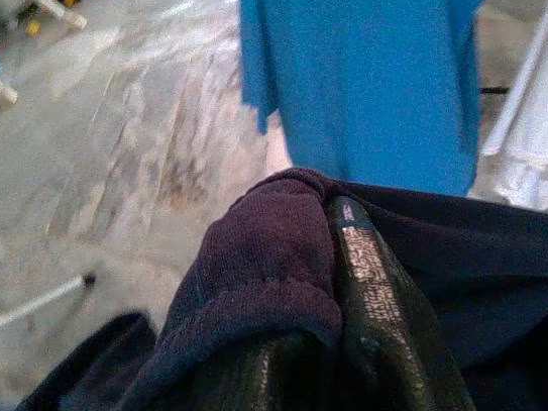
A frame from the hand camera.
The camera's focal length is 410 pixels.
The z-distance from the camera to the surface at (332, 368) is 2.4 inches.
The z-distance from the camera to the surface at (119, 228) is 42.0 inches.
The z-distance from the camera to the surface at (331, 243) is 2.8 inches.
The z-distance from the camera to the surface at (199, 120) is 49.6 inches.
The z-distance from the camera to the surface at (320, 385) is 2.4 inches.
The z-distance from the camera to the surface at (527, 155) is 23.5 inches.
In camera coordinates, the surface at (212, 282) has a depth of 2.5 inches.
